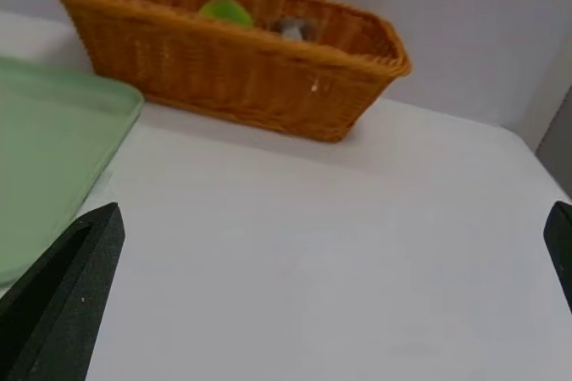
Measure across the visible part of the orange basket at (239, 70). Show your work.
Actual size ~ 25.3 cm
Edge pixels: (66, 9), (386, 85)
Size in the image = sqrt((386 - 66)**2 + (85 - 9)**2) = 329 px
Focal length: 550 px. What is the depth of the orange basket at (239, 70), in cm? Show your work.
Distance from the camera = focal length * actual size / size in the image = 550 * 25.3 / 329 = 42.3 cm
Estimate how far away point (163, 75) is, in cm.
45.5
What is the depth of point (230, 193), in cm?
38.9
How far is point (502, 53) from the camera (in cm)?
60.4
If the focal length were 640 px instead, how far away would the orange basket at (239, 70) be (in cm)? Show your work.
Distance from the camera = focal length * actual size / size in the image = 640 * 25.3 / 329 = 49.2 cm
